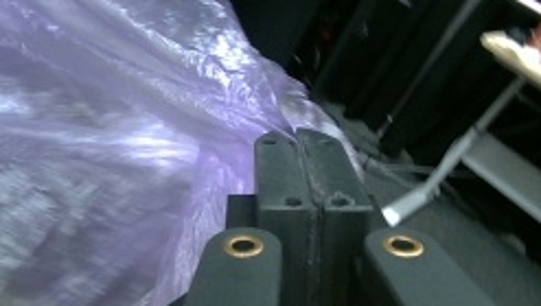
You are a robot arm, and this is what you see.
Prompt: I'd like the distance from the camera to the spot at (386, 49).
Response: 83.2 in

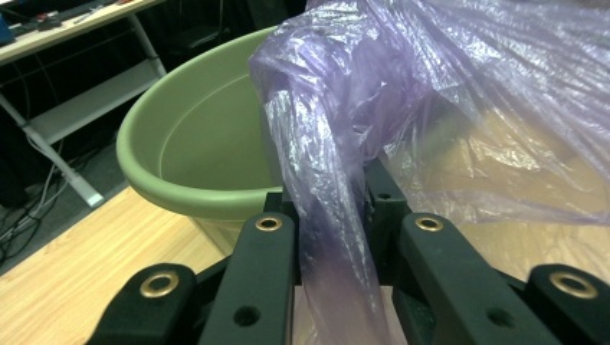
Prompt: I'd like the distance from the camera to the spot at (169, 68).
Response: 77.1 in

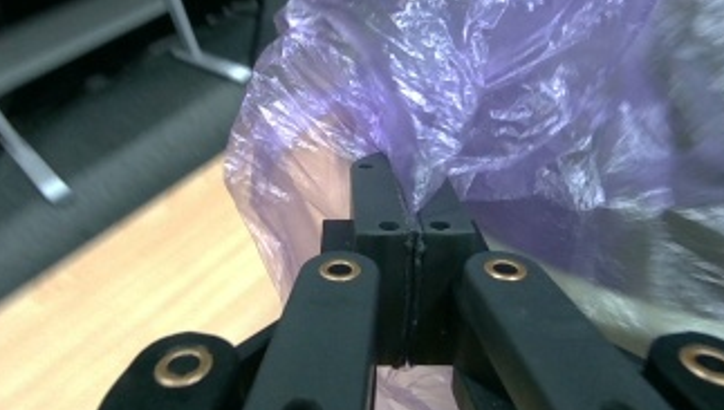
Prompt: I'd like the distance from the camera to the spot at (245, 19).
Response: 86.6 in

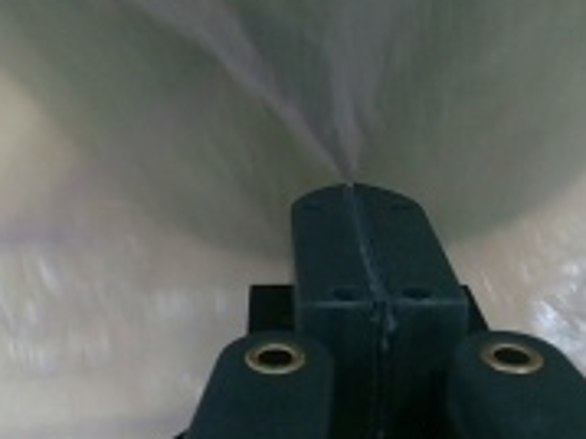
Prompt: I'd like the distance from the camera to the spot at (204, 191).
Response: 6.2 in

